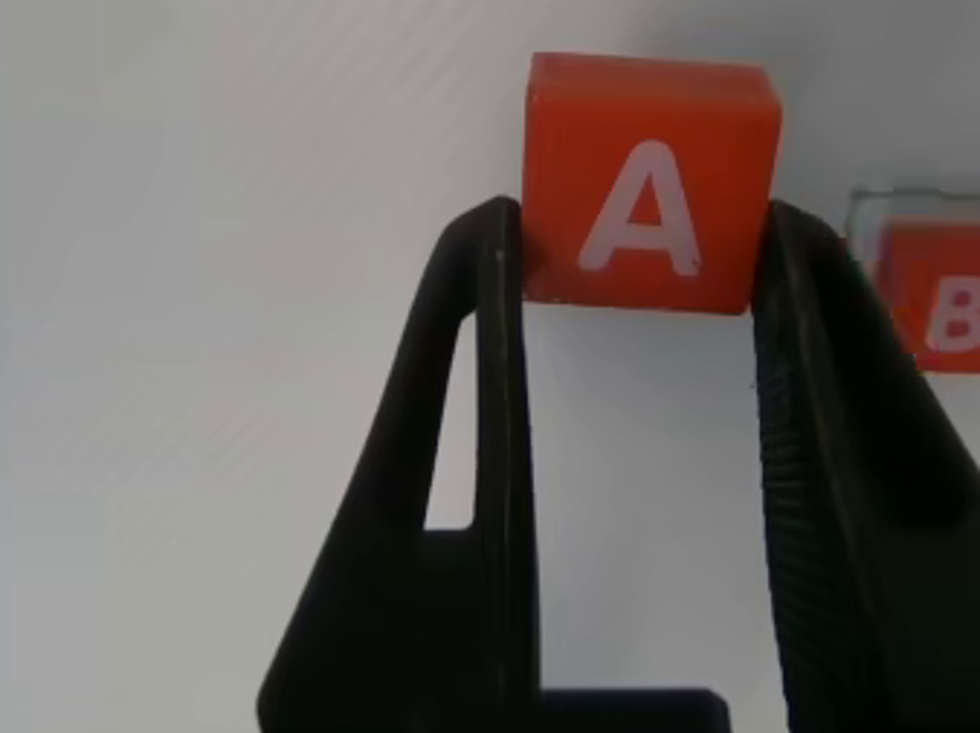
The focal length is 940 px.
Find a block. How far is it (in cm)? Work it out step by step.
Location: (648, 128)
Edge pixels: (527, 176), (767, 192)
Size in pixels = sqrt((767 - 527)^2 + (192 - 176)^2) = 241 px
Real size: about 2.9 cm
Depth = focal length * real size / size in pixels = 940 * 2.9 / 241 = 11.3 cm
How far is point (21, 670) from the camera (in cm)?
27.5
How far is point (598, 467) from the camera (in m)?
0.234
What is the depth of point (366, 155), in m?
0.197
